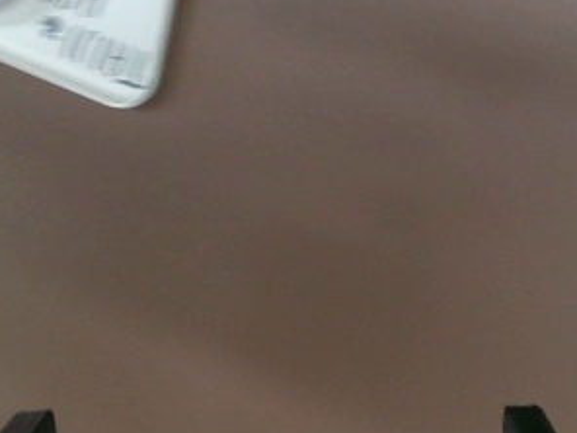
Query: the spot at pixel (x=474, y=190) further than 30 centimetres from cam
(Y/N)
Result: Y
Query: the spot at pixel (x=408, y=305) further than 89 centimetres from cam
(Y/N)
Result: N
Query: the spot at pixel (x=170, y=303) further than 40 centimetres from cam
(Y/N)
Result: Y
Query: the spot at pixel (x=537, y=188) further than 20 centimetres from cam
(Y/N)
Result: Y
